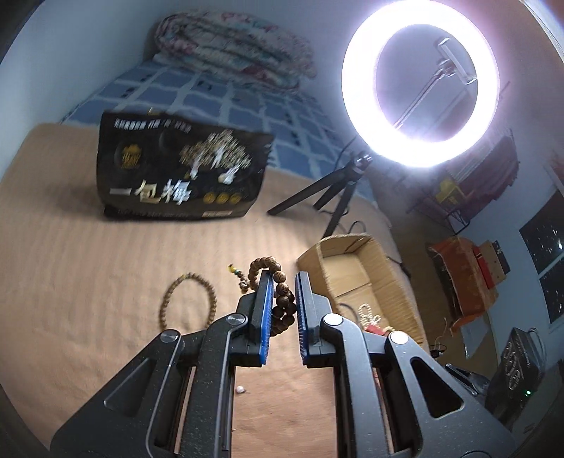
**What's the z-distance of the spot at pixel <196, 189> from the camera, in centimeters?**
It's about 27.2 centimeters away.

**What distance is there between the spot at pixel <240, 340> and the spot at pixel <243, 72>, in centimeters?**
They're about 100.0 centimeters apart.

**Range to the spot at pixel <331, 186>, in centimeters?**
The camera is 40.8 centimeters from the spot at pixel <331, 186>.

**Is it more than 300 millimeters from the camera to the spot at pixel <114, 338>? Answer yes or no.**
No.

